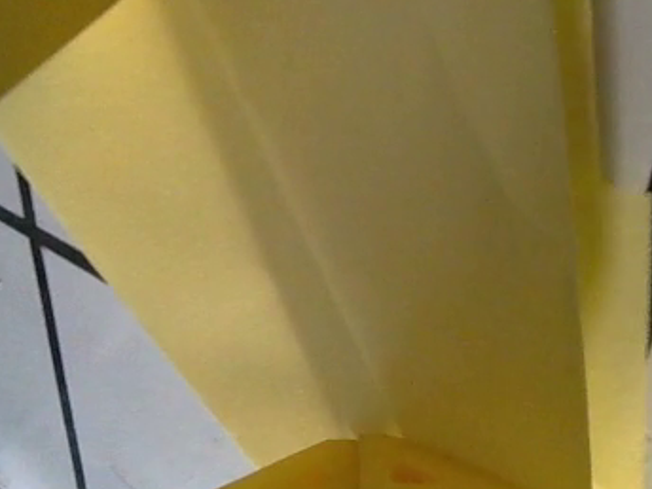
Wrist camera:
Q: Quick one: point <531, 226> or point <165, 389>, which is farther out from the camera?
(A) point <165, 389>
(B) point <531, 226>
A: A
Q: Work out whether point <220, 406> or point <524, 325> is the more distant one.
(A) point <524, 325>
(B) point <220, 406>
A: B
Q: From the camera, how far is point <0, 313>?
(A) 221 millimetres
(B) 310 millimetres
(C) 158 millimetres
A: C
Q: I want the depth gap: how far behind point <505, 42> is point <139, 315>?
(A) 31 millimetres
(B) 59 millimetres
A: B
